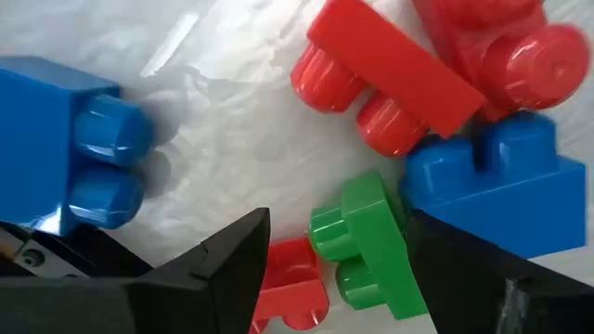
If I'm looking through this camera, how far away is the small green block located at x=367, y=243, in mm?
Approximately 136 mm.
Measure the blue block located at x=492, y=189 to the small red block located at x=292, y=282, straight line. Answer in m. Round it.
About 0.10 m apart.
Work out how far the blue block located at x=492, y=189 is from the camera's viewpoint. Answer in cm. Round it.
Roughly 12 cm from the viewpoint.
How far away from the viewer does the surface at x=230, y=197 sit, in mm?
Its depth is about 163 mm.
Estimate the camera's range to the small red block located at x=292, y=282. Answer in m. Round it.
0.15 m.
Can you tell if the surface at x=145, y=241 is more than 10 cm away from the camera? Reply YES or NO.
YES
